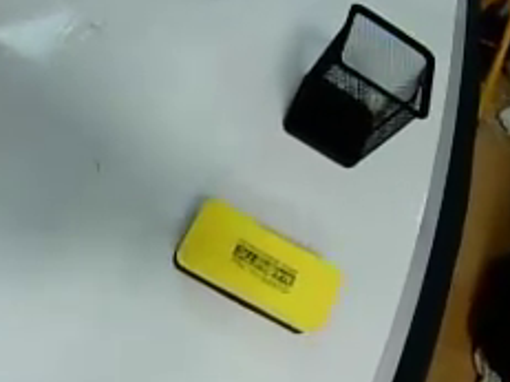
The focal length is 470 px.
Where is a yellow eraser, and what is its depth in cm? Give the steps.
Position in the image: (277, 277)
Edges: (190, 229), (333, 308)
Span in the image = sqrt((333 - 190)**2 + (308 - 229)**2) = 163 px
Physical span ~ 11.1 cm
Depth = focal length * physical span / span in the image = 470 * 11.1 / 163 = 32.0 cm
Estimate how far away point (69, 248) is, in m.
0.299
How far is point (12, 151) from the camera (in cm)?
31.2
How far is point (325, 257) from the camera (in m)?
0.344
